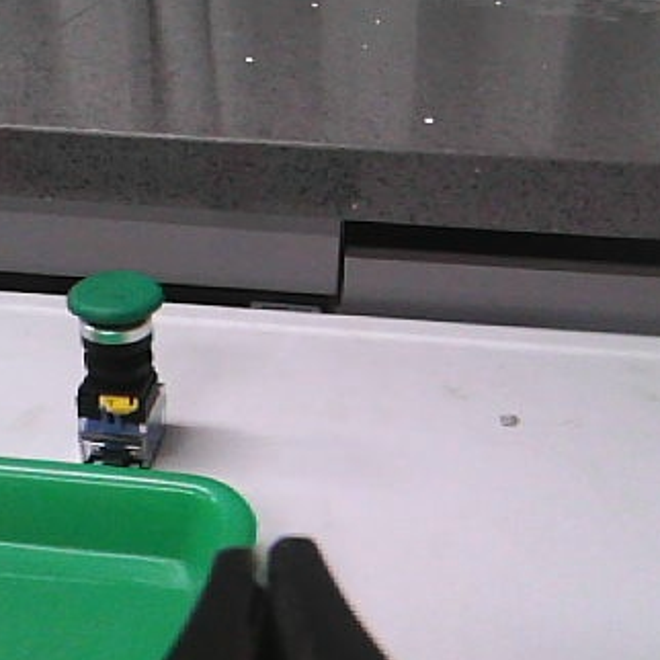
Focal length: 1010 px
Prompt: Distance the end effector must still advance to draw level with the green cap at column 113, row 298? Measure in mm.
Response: 280 mm

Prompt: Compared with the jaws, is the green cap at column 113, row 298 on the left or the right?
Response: left

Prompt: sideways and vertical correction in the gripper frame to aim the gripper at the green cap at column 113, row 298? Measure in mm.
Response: 61 mm to the left and 51 mm down

